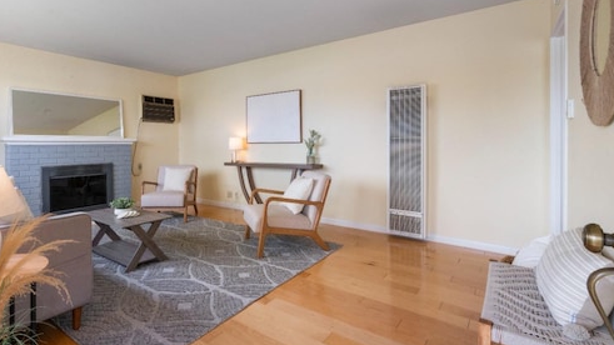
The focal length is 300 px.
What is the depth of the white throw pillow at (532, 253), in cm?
170.5
